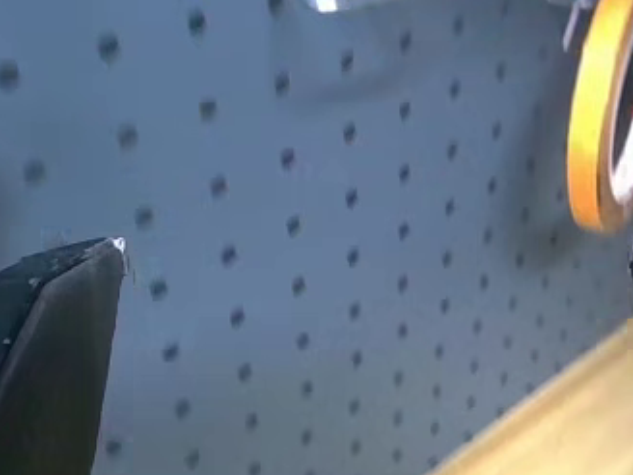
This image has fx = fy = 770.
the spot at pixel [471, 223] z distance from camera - 29.7 cm
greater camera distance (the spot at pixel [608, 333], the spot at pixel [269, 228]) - the spot at pixel [608, 333]
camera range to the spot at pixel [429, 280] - 29.5 cm
